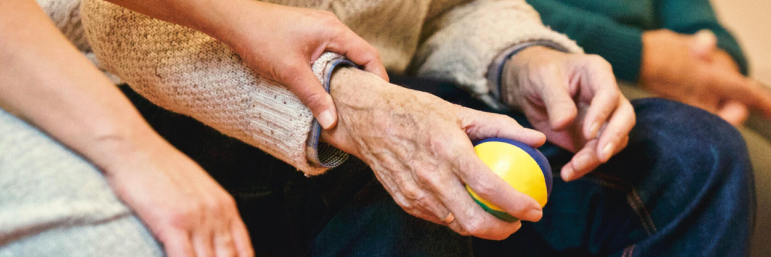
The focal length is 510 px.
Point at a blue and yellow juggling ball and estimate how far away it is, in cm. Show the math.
Location: (514, 171)
Edge pixels: (479, 141), (547, 199)
Size in pixels = sqrt((547 - 479)**2 + (199 - 141)**2) = 89 px
Actual size ~ 6.3 cm
Distance = focal length * actual size / size in pixels = 510 * 6.3 / 89 = 36.1 cm
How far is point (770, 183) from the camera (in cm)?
50.5
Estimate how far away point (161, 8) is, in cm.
39.9
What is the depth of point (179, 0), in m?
0.39
